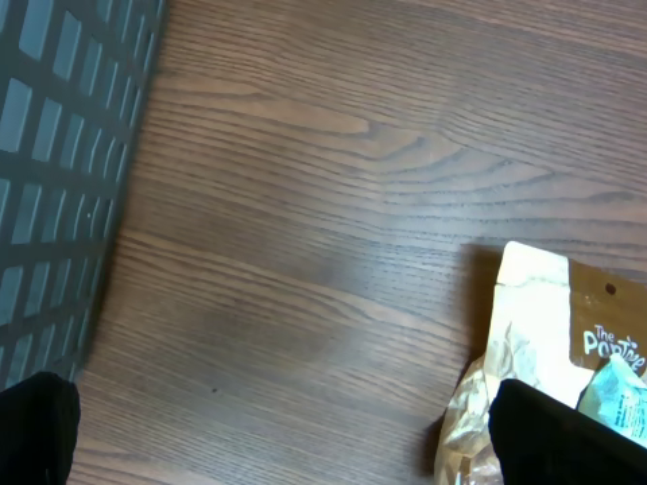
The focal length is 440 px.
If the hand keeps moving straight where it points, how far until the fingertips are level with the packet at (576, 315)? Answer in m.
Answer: 0.141 metres.
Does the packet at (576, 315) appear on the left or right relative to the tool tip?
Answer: Right.
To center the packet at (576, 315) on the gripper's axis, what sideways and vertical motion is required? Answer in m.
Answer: 0.176 metres right / 0.079 metres down.
